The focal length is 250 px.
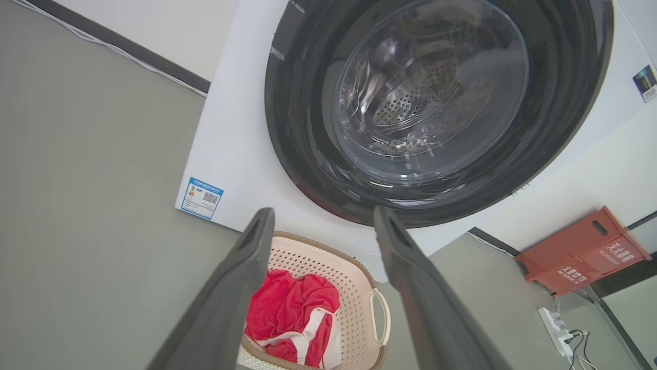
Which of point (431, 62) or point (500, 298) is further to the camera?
point (500, 298)

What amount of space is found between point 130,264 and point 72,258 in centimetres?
9.6

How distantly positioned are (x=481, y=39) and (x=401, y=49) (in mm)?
112

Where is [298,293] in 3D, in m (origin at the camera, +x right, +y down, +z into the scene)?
(-0.064, 0.227, 0.581)

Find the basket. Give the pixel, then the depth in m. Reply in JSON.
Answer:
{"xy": [354, 288], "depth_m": 0.614}

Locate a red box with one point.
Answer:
[580, 254]

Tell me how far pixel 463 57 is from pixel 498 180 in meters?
0.236

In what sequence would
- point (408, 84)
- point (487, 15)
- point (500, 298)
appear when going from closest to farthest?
1. point (487, 15)
2. point (408, 84)
3. point (500, 298)

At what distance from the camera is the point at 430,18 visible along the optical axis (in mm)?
340

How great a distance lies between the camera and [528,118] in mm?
400

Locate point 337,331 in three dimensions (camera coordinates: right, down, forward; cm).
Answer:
(2.5, 31.9, 58.6)

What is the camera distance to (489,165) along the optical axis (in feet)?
1.524

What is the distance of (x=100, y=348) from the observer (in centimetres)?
40.1

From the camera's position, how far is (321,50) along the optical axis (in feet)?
1.184

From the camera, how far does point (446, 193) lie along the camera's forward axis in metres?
0.511

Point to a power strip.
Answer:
(554,324)

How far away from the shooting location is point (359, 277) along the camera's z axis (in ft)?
1.986

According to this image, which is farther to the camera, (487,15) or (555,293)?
(555,293)

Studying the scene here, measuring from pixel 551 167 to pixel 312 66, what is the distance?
1.571ft

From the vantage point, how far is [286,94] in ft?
1.306
